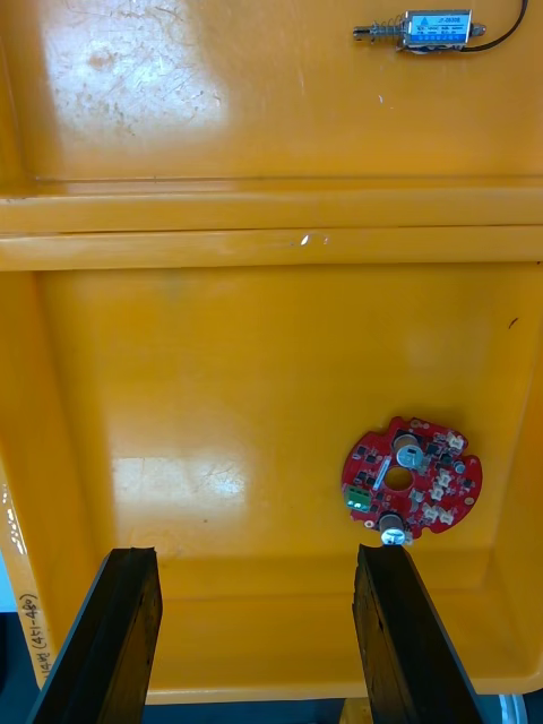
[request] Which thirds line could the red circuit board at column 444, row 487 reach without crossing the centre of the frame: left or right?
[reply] Right.
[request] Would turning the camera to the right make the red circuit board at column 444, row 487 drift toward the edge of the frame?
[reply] No.
